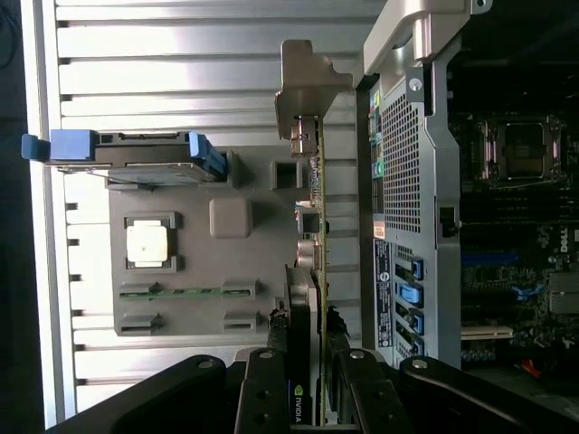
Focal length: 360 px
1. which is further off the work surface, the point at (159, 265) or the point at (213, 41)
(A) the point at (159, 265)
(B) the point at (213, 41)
A
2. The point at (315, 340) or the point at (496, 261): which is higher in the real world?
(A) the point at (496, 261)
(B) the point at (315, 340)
B
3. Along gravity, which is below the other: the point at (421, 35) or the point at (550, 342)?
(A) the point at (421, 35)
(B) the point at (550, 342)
B
